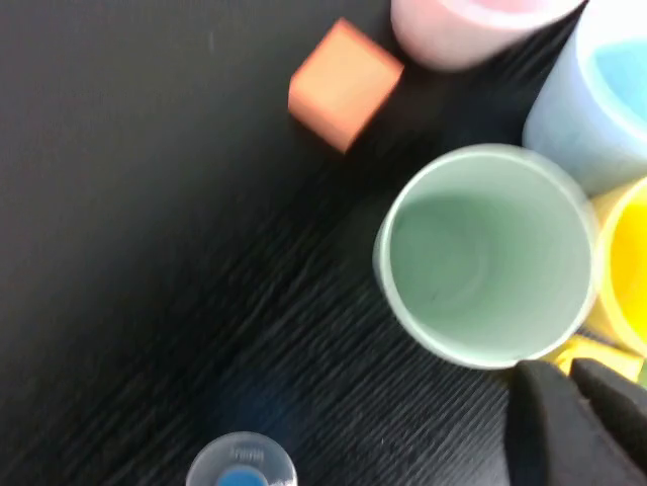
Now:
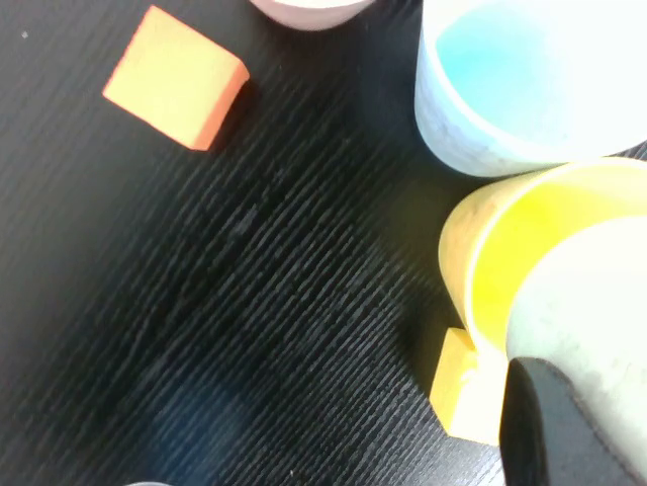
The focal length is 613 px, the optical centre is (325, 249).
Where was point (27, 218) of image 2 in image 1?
[184, 182]
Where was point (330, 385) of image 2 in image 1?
[425, 364]
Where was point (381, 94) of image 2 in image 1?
[496, 120]
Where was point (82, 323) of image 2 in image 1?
[216, 279]
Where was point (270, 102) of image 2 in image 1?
[403, 114]
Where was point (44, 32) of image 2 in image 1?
[225, 32]
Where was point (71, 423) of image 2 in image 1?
[190, 369]
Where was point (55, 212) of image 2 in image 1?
[208, 180]
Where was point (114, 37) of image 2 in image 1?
[282, 45]
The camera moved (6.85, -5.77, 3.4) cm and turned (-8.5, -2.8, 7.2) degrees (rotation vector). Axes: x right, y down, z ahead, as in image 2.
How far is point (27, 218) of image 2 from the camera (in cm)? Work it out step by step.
Same point in image 1: (184, 182)
Lens distortion: small
With the camera's turn undone = (184, 182) rotated by (8.5, 2.8, -7.2) degrees = (199, 106)
Shift in x = 199 − 27 = 172 px
Pixels from centre = 199 − 325 = -126 px
Depth = (focal length × move right − pixels from centre × move ahead) / shift = (613 × 6.85 − (-126) × 3.4) / 172 = (4199.05 − (-428.4)) / 172 = 4627.45 / 172 = 26.9 cm
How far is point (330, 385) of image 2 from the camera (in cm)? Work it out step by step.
Same point in image 1: (425, 364)
Lens distortion: small
With the camera's turn undone = (425, 364) rotated by (8.5, 2.8, -7.2) degrees = (462, 257)
Shift in x = 462 − 330 = 132 px
Pixels from centre = 462 − 325 = 137 px
Depth = (focal length × move right − pixels from centre × move ahead) / shift = (613 × 6.85 − 137 × 3.4) / 132 = (4199.05 − 465.8) / 132 = 3733.25 / 132 = 28.3 cm
